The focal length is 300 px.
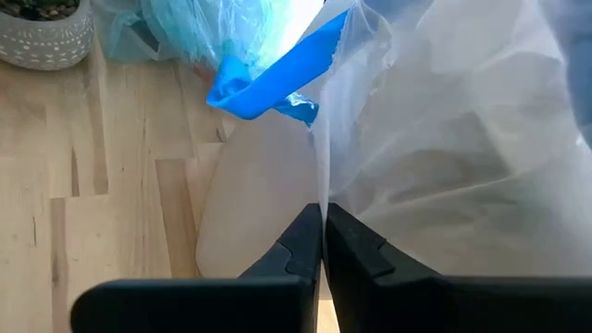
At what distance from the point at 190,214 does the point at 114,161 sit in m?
0.09

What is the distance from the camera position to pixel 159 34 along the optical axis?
0.31 metres

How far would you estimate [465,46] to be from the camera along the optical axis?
0.13 m

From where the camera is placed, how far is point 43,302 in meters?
0.22

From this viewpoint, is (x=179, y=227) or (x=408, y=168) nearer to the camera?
(x=408, y=168)

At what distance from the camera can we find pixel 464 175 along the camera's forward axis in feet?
0.42

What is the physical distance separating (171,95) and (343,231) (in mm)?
330

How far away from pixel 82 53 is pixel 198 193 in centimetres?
17.7

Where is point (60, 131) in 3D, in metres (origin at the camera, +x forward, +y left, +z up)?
(0.270, 0.214, 0.032)

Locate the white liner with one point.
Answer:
(323,180)

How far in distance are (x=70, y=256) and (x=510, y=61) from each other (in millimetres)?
321

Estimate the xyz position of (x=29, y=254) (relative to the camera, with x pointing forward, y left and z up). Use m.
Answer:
(0.226, 0.203, -0.067)

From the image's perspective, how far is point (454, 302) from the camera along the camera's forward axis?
3.5 cm

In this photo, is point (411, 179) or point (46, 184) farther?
point (46, 184)

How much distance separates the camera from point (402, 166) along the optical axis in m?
0.13

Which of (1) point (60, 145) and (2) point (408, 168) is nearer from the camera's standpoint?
(2) point (408, 168)

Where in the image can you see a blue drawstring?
(273, 78)

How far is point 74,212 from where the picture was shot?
25.2cm

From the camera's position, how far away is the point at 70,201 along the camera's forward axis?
0.25 metres
